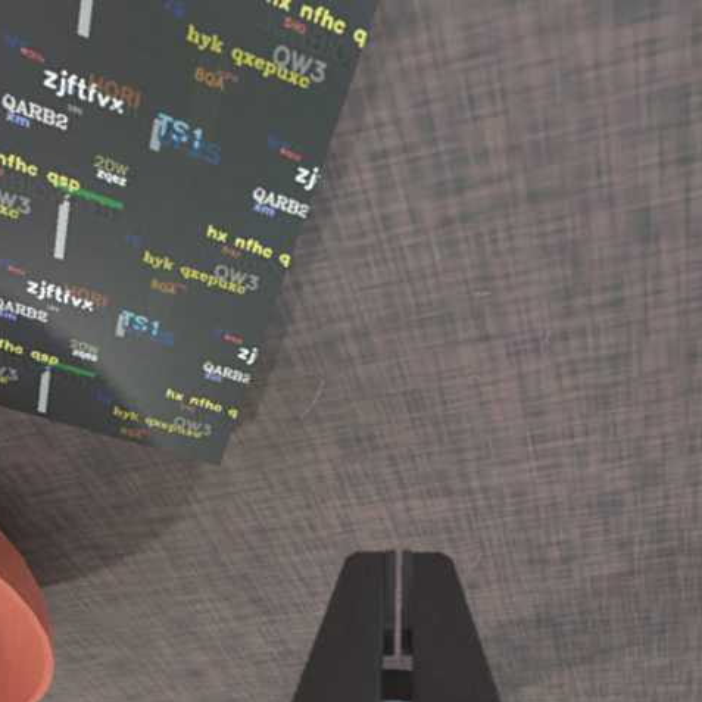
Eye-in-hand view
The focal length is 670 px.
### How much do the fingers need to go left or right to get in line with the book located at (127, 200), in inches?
left 3

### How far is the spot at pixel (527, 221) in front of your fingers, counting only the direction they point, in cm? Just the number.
11

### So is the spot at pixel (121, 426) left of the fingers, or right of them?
left

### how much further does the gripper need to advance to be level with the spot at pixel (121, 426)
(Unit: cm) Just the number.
11

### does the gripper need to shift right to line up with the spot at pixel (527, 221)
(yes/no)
yes

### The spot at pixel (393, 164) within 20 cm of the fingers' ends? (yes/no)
yes

